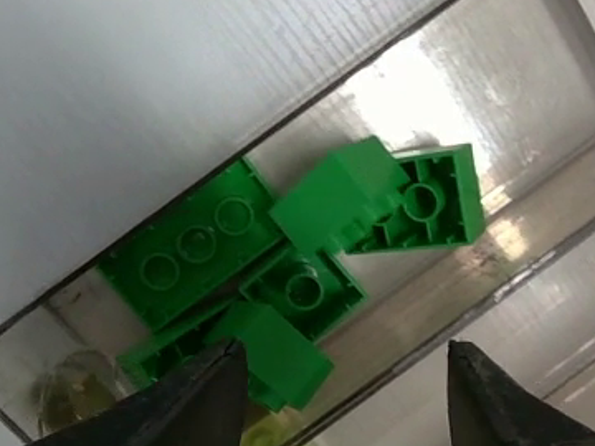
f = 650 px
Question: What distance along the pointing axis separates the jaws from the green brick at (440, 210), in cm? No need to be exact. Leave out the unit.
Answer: 8

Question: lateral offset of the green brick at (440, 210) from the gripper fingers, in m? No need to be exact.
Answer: right: 0.03

